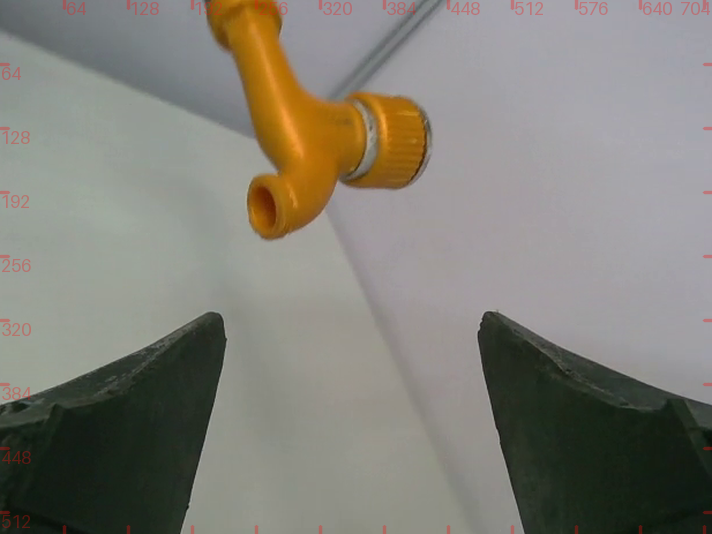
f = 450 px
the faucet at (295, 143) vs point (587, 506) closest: point (587, 506)
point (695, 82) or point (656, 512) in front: point (656, 512)
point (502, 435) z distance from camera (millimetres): 127
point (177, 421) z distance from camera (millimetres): 108
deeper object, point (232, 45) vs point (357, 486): point (357, 486)
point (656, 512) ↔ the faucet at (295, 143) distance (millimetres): 132
